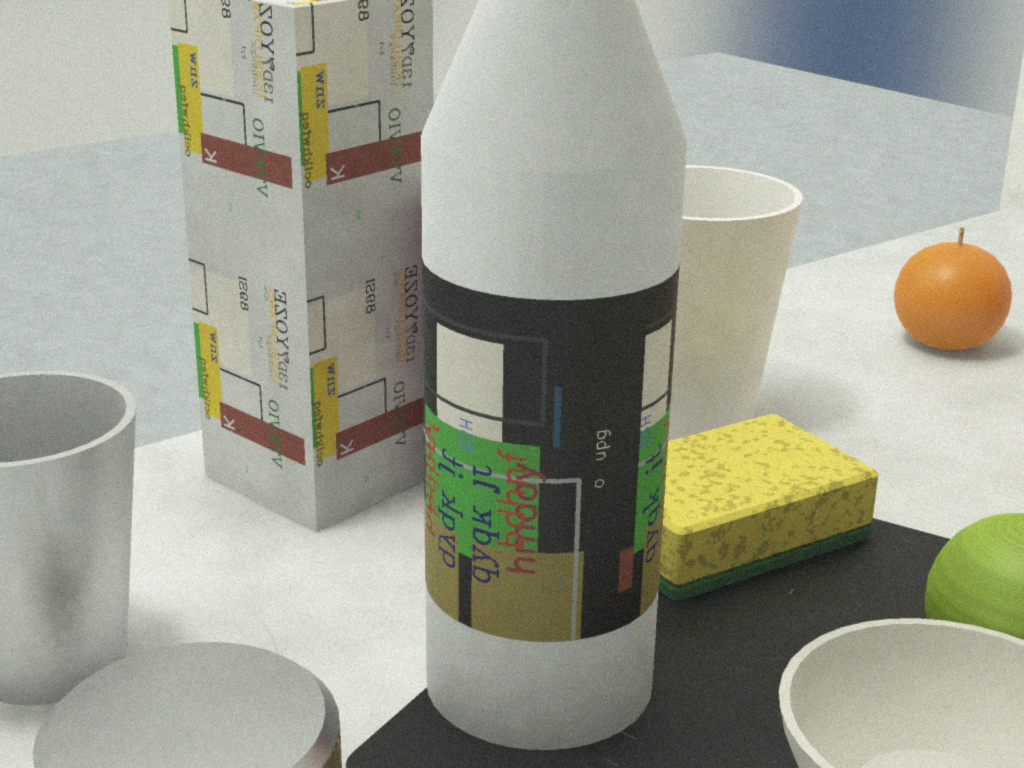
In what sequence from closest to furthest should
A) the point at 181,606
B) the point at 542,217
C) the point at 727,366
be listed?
the point at 542,217 < the point at 181,606 < the point at 727,366

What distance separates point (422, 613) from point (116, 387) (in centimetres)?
13.6

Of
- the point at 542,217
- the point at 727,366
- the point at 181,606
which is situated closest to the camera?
the point at 542,217

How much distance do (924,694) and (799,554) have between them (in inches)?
4.31

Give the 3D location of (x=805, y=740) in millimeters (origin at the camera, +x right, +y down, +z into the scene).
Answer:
(81, 99, 402)

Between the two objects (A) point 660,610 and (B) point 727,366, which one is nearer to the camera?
(A) point 660,610

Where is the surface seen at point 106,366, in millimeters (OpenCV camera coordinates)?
(-876, -38, 3129)

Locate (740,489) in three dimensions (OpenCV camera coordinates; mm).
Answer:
(87, 40, 552)

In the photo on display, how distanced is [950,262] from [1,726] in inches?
20.03

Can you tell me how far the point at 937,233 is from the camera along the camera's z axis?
0.960 m

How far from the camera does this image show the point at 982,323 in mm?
742

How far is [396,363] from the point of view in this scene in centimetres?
58.6

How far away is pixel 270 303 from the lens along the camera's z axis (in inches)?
21.83

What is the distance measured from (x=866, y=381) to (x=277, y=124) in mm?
348

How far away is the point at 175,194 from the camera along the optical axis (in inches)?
171.20

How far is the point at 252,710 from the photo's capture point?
413mm

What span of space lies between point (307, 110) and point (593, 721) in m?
0.233

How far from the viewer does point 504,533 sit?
426 mm

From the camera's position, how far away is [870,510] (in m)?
0.573

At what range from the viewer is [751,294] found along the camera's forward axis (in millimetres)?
626

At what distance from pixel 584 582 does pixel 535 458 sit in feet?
0.147

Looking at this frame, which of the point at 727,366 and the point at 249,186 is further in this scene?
the point at 727,366

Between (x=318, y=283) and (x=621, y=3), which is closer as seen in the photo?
(x=621, y=3)
